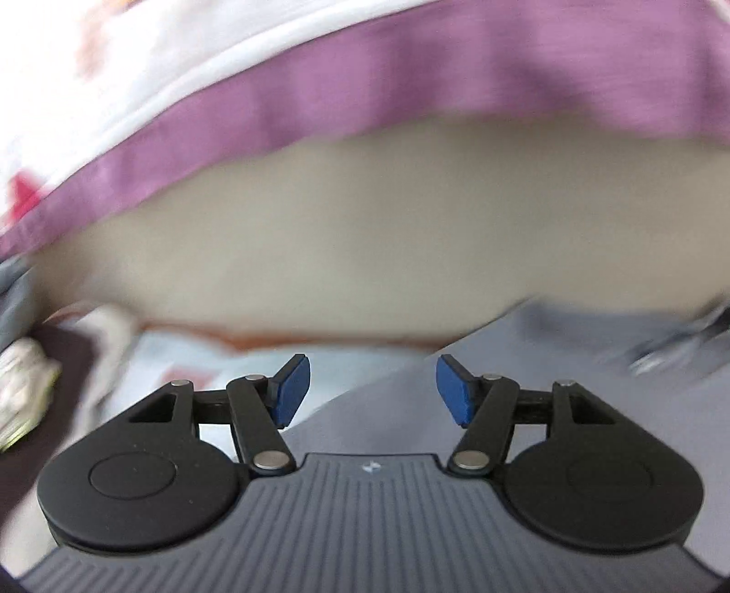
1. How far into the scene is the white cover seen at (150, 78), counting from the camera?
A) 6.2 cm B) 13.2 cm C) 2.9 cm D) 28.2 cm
B)
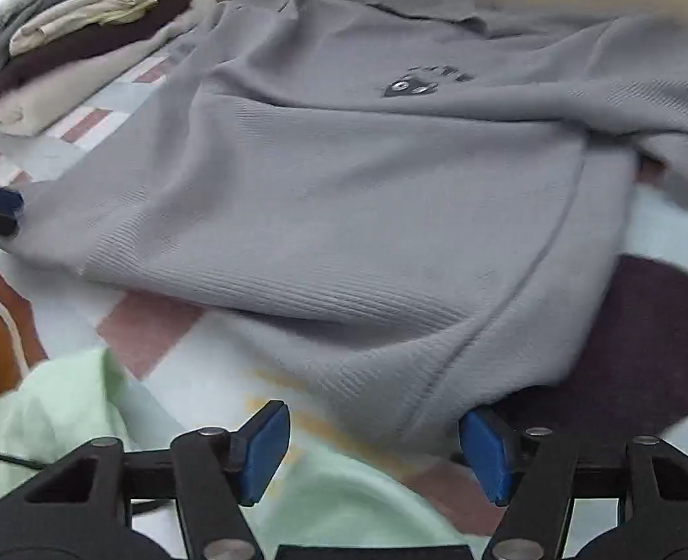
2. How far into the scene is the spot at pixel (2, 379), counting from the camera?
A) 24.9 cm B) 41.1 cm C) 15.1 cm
A)
